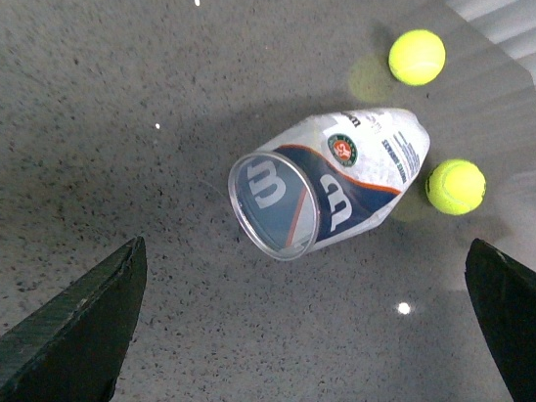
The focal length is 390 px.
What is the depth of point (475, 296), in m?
0.097
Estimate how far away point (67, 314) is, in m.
0.070
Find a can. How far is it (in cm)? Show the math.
Location: (327, 181)
Endpoints: (309, 118), (354, 233)
Size in pixels = √((354 − 309)² + (233 − 118)²) = 123 px
True size ≈ 8.6 cm
Depth = focal length × true size / size in pixels = 390 × 8.6 / 123 = 27.3 cm
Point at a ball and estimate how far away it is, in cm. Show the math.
Location: (418, 54)
Endpoints: (395, 43), (439, 72)
Size in pixels = √((439 − 395)² + (72 − 43)²) = 53 px
True size ≈ 6.4 cm
Depth = focal length × true size / size in pixels = 390 × 6.4 / 53 = 47.1 cm
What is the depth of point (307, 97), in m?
0.375
